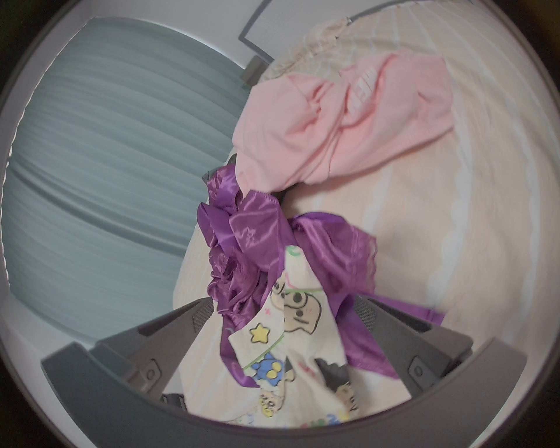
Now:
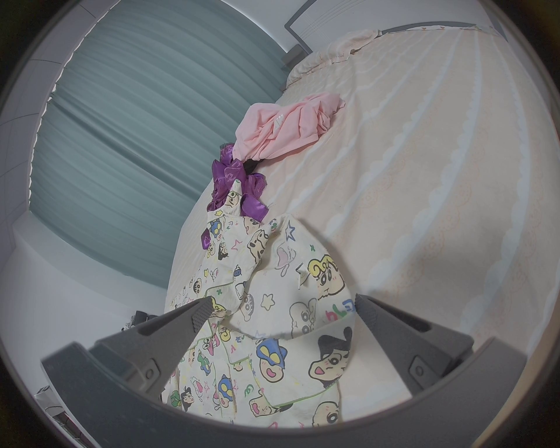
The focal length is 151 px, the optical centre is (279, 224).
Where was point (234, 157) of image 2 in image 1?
[243, 188]
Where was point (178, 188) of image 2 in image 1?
[158, 247]
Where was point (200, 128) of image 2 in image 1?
[168, 170]
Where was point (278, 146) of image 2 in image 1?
[385, 137]
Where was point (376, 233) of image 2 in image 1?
out of view
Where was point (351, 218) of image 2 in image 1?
out of view
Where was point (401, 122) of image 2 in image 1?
out of view
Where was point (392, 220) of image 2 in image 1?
out of view
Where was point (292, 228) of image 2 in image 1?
out of view
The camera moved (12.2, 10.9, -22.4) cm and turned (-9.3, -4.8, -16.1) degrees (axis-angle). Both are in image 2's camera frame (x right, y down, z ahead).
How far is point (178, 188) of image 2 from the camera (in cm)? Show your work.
Same point in image 1: (158, 247)
Lens distortion: too large to triangulate
Depth by eye ≈ 131.7 cm
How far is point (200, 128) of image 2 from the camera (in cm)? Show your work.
Same point in image 1: (168, 170)
Lens distortion: too large to triangulate
Depth by eye ≈ 113.1 cm
